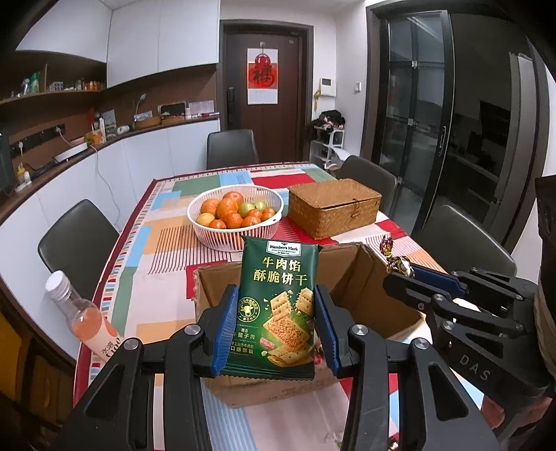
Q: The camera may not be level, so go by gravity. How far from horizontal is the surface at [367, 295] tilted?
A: About 89 degrees
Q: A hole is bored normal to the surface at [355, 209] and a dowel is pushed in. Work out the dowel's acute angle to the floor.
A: About 4 degrees
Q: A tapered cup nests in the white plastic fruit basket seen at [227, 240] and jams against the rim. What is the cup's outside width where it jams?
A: About 25cm
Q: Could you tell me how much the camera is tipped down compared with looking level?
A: About 33 degrees
